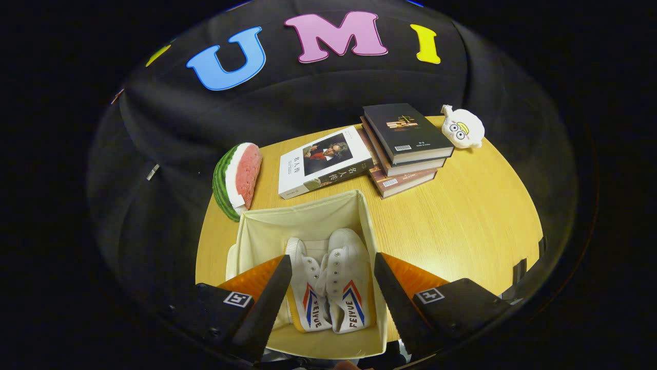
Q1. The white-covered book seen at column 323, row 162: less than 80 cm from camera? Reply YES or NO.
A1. YES

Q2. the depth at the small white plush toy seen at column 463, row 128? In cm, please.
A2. Seen from the camera, the small white plush toy seen at column 463, row 128 lies at a depth of 38.6 cm.

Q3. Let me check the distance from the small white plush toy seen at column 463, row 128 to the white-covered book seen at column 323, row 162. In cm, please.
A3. A straight line from the small white plush toy seen at column 463, row 128 to the white-covered book seen at column 323, row 162 would be 47.2 cm long.

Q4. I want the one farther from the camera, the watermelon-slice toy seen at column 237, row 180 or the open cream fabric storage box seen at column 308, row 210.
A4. Of the watermelon-slice toy seen at column 237, row 180 and the open cream fabric storage box seen at column 308, row 210, the one farther from the camera is the watermelon-slice toy.

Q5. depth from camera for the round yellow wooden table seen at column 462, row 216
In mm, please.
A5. Relative to the camera, the round yellow wooden table seen at column 462, row 216 sits at a depth of 323 mm.

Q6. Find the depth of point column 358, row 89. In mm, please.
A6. Looking through the camera, point column 358, row 89 is about 570 mm away.

